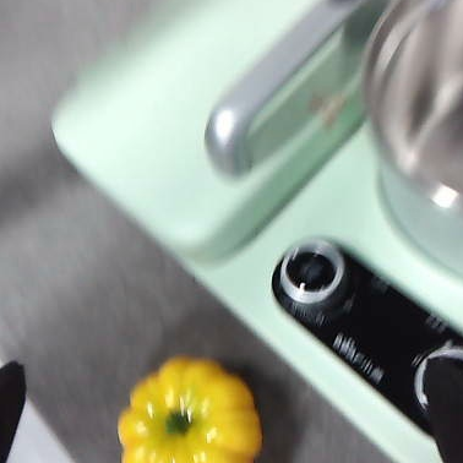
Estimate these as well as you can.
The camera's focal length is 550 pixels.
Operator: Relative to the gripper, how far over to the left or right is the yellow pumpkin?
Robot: 18 millimetres left
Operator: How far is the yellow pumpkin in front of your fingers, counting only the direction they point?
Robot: 133 millimetres
